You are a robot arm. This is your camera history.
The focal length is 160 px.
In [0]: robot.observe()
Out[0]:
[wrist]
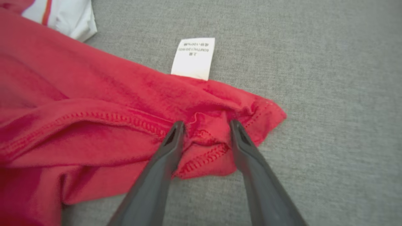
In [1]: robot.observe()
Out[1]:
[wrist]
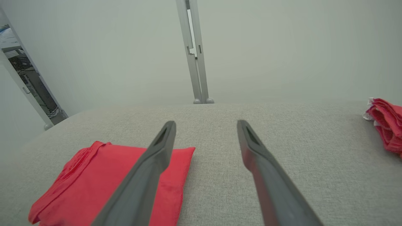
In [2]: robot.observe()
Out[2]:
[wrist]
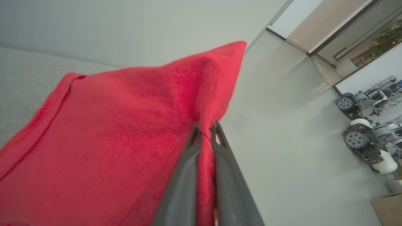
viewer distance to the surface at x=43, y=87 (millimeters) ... 213
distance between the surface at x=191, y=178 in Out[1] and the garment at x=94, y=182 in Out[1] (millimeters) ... 145
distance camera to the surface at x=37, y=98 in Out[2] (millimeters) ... 201
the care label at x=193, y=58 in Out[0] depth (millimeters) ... 109
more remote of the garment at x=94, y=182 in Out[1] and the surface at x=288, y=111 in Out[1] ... surface at x=288, y=111 in Out[1]
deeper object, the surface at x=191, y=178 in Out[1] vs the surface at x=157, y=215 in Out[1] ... surface at x=191, y=178 in Out[1]
